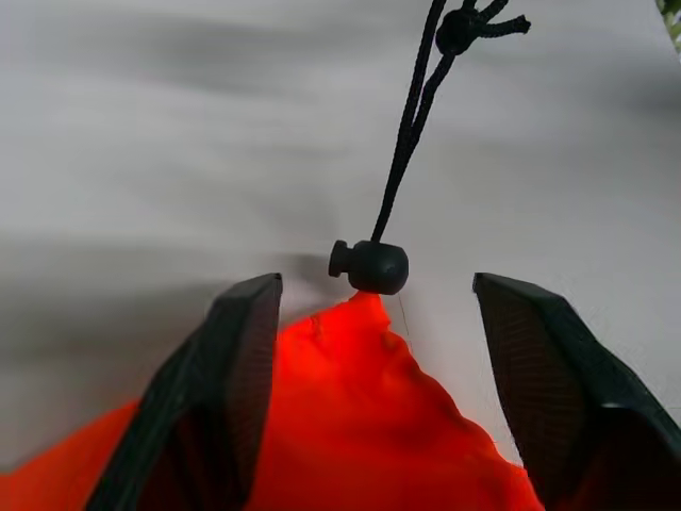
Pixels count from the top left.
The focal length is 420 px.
Question: How far does the camera sit from the spot at pixel (339,346)?
Answer: about 11.1 cm

Question: So is the spot at pixel (491,353) further from the camera than 7 cm, would you say? Reply YES or NO.
Answer: YES

Question: Could you check if the spot at pixel (320,253) is closer to the camera than 35 cm? Reply YES or NO.
Answer: YES

Question: From the camera's point of view, which is nearer: the spot at pixel (225,163) or the spot at pixel (600,365)?
Answer: the spot at pixel (600,365)

Question: how far is it the spot at pixel (243,214) to the spot at pixel (491,353)
Answer: about 9.0 cm

Question: Guess how far the spot at pixel (355,391) is from the lens.
Answer: about 10.4 cm

